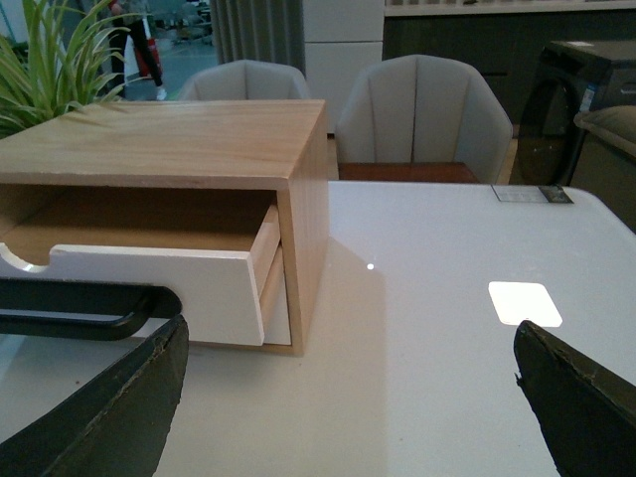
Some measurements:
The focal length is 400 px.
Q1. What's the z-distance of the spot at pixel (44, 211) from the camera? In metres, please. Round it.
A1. 0.47m.

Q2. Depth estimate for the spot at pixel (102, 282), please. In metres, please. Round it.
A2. 0.27m.

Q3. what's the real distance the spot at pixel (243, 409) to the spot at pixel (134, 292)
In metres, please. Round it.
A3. 0.19m.

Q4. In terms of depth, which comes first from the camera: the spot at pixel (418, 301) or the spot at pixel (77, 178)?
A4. The spot at pixel (77, 178).

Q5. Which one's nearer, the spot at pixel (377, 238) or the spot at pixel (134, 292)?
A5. The spot at pixel (134, 292).

